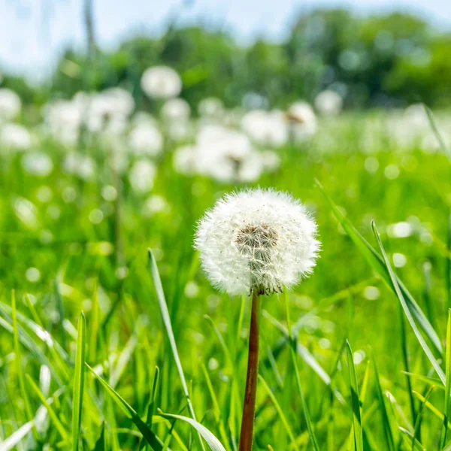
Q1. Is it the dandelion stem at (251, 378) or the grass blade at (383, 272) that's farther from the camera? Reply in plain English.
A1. It would be the grass blade.

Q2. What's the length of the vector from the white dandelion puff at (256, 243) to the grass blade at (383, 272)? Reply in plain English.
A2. I'd say 71 millimetres.

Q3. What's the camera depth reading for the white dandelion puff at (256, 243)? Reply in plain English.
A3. It's roughly 308 millimetres from the lens.

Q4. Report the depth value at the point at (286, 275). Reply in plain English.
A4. Its depth is about 306 millimetres.

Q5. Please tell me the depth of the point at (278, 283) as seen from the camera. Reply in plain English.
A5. 304 millimetres.

